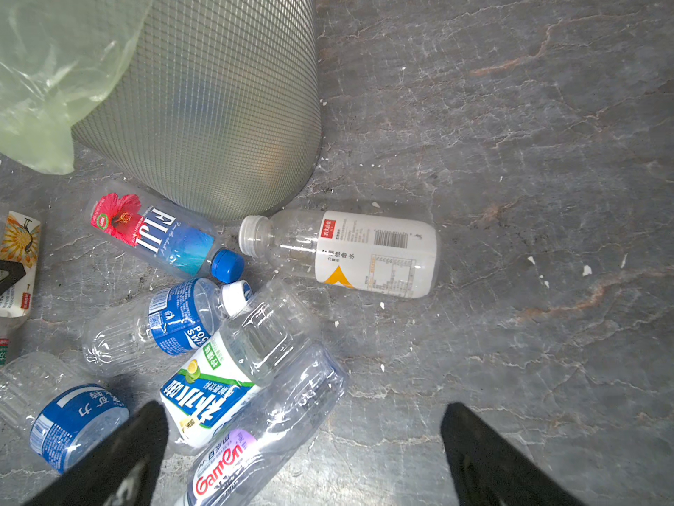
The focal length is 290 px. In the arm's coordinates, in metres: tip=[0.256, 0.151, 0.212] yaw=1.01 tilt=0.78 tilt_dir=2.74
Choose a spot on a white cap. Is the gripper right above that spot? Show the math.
White cap: pixel (248, 229)
Where the gripper would land: (339, 372)
Gap right in the picture ≈ -0.089 m
Gap up in the picture ≈ 0.126 m
Picture right, in the arm's axes = (cos(yaw), sin(yaw)) = (cos(1.01), sin(1.01)) = (0.532, 0.847)
Picture up, in the arm's axes = (-sin(yaw), cos(yaw)) = (-0.847, 0.532)
Move = gap right × picture right + gap up × picture up = -0.089 × (0.532, 0.847) + 0.126 × (-0.847, 0.532) = (-0.154, -0.008) m
Target = tip + move = (0.256, 0.151) + (-0.154, -0.008) = (0.102, 0.143) m
Length of the move = √((-0.154)² + (-0.008)²) = 0.154 m
Lined up (within 0.02 m)? 0.154 ≥ 0.02, so no
